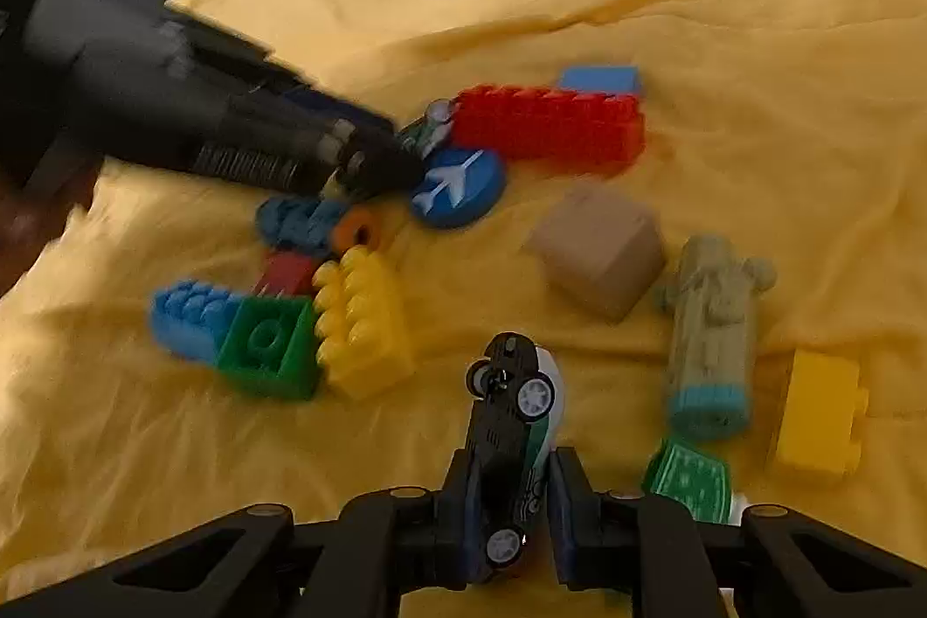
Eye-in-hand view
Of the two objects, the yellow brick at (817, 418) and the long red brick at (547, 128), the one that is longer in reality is the long red brick.
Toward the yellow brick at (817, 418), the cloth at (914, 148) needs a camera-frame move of 6.4cm left, 8.6cm down and 4.2cm back.
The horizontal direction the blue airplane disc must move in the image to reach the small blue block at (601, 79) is right.
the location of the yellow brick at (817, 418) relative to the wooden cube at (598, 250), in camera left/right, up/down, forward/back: 5.3cm right, 4.5cm down and 3.3cm back
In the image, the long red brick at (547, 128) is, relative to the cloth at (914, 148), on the left.
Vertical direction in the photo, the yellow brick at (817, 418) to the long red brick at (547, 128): up.
